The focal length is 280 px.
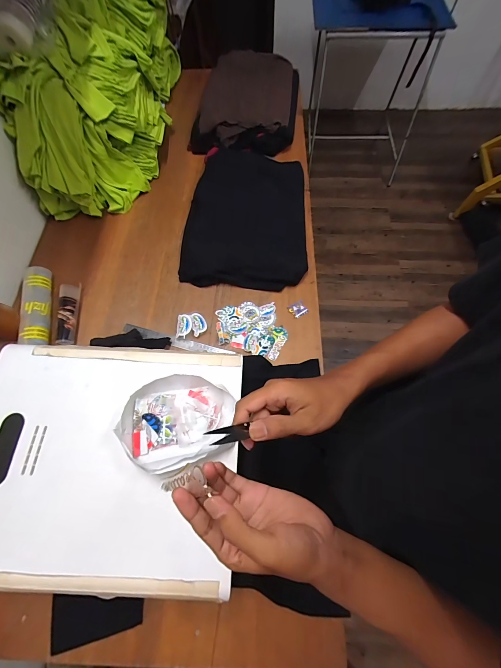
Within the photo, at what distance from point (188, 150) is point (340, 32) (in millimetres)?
1205

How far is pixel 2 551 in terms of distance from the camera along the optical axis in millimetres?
445

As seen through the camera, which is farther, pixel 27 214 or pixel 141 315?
pixel 27 214

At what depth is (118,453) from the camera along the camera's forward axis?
0.530 metres

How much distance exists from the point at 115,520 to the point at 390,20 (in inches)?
92.48

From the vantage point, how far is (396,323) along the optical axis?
1706 millimetres

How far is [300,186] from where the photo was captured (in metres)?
1.002

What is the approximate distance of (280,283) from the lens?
822 millimetres

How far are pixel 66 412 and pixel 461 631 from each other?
0.623 m

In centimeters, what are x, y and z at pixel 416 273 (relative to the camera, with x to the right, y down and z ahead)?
(109.1, -39.7, 184.1)

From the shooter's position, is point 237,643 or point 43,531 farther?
point 237,643

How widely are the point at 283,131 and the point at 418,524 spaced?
1.185 metres

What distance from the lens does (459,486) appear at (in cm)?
25.8

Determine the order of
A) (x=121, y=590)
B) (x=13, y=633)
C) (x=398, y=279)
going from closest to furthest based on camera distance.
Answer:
1. (x=121, y=590)
2. (x=13, y=633)
3. (x=398, y=279)

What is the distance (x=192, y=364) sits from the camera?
56.8cm

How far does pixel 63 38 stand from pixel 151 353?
87.7 centimetres

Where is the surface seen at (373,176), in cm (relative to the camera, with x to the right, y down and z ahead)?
(95.4, -122.8, 217.8)

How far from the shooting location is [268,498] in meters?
0.289

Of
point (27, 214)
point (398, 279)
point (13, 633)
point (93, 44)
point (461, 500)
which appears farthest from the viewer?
point (398, 279)

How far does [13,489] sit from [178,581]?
31.9 cm

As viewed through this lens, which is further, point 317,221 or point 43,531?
point 317,221

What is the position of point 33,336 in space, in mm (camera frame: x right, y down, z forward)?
(-559, 6, 720)

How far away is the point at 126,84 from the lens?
0.807 m
